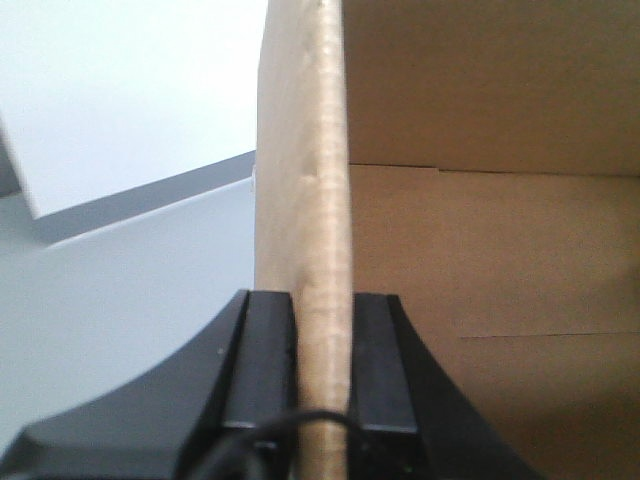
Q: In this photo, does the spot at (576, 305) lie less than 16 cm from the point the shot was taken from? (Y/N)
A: N
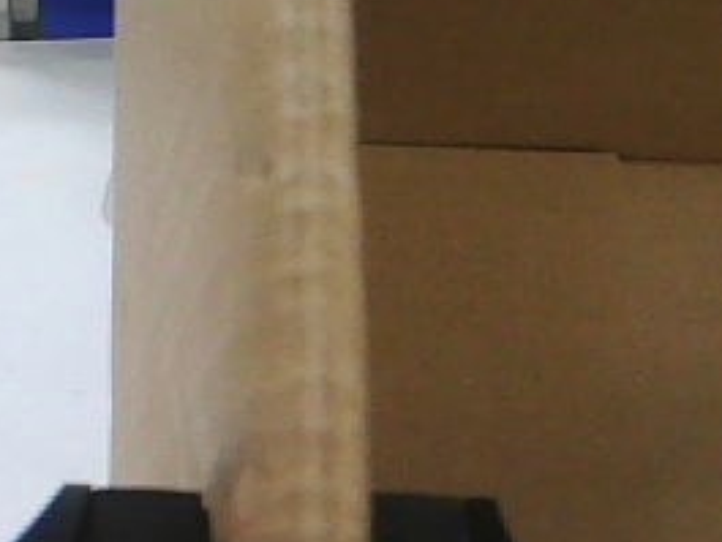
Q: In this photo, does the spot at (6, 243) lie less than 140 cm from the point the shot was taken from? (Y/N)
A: Y
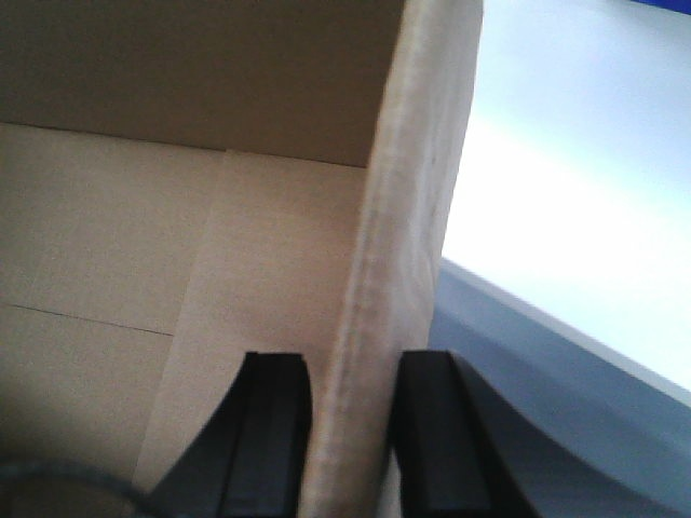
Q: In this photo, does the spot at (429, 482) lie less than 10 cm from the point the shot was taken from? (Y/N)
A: Y
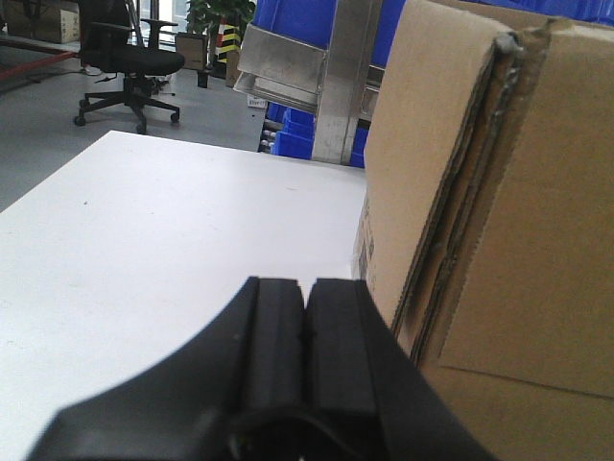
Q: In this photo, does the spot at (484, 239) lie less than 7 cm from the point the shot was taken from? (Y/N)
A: N
